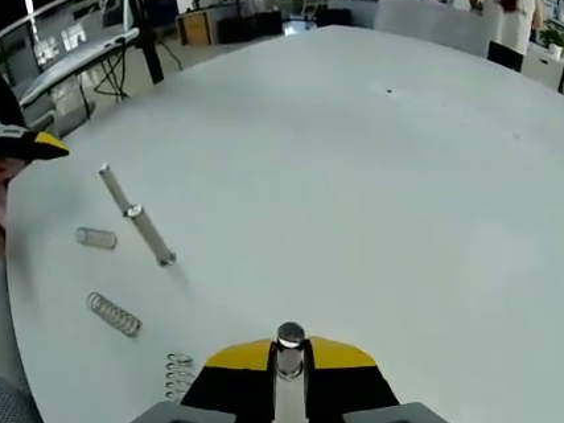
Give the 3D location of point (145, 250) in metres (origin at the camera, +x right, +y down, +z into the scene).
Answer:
(-0.118, 0.033, 0.222)

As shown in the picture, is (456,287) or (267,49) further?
(267,49)

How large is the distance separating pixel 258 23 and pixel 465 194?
203.60 inches

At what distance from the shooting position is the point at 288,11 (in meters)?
4.38

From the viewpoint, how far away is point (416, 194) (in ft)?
0.79

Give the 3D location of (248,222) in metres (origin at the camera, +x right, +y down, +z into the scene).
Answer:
(-0.028, 0.009, 0.235)

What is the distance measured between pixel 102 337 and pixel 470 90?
0.69 m

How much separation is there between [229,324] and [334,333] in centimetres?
6.8

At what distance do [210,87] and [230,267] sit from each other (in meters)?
0.42

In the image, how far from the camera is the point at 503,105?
0.40m

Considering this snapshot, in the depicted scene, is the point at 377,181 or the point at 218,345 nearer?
the point at 218,345

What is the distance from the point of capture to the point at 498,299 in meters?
0.15

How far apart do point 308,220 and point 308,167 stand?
0.07 meters

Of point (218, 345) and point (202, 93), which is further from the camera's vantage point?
point (202, 93)

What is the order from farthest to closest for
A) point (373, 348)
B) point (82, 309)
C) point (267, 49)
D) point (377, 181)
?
point (267, 49) → point (377, 181) → point (82, 309) → point (373, 348)

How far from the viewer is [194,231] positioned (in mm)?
233

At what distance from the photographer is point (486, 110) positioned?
0.38 m

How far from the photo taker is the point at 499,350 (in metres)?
0.13

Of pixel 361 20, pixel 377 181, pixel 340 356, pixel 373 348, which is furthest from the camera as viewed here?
pixel 361 20

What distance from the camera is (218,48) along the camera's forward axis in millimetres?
3998

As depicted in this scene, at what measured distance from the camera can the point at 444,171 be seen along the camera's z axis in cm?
26.1

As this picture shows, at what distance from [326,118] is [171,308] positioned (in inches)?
11.68

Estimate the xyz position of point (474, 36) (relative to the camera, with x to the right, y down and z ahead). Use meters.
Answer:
(0.678, -0.624, 0.664)
